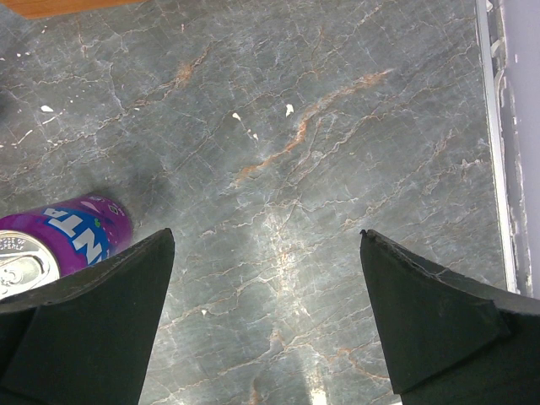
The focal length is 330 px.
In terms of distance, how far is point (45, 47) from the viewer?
271mm

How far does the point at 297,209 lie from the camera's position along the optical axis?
309 mm

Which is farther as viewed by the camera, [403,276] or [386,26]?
[386,26]

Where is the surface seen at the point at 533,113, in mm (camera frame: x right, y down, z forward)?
(277, -95, 343)

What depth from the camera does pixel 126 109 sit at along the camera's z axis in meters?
0.283

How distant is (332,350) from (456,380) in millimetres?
283

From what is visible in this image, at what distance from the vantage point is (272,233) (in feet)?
1.018

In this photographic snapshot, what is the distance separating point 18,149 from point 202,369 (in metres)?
0.262

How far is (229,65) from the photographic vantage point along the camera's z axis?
0.935ft

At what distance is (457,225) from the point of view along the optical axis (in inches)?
12.78

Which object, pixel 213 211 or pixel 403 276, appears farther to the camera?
pixel 213 211

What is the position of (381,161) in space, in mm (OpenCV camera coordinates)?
(105, -39, 309)

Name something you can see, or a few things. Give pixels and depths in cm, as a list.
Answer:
- purple can [59,240]: 19.1 cm

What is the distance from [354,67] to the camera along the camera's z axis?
11.58 inches

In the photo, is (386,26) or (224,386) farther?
(224,386)

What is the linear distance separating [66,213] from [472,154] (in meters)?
0.349

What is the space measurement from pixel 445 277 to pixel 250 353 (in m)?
0.278

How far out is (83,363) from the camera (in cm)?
8.0
